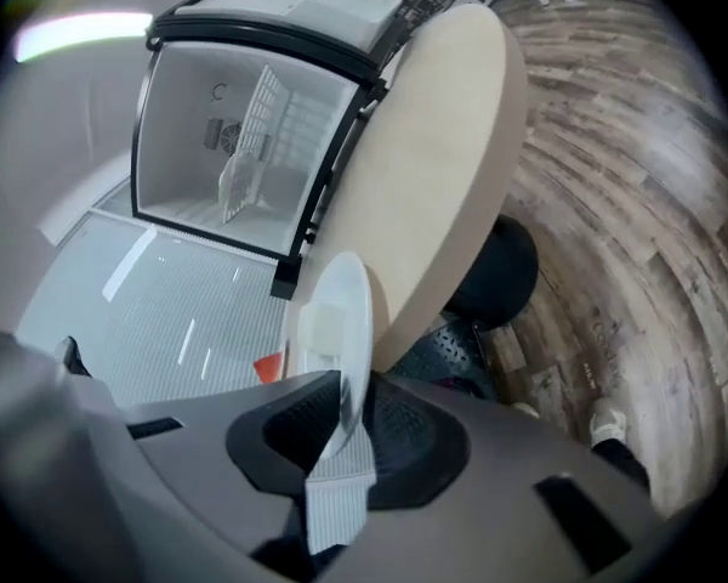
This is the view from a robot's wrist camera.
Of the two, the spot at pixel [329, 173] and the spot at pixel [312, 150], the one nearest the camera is the spot at pixel [329, 173].
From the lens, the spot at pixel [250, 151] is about 32 cm away.
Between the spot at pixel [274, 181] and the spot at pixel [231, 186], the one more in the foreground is the spot at pixel [231, 186].
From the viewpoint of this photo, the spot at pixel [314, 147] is 43 cm away.
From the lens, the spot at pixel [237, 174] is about 32 cm away.
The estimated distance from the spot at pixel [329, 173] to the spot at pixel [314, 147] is 22 cm.
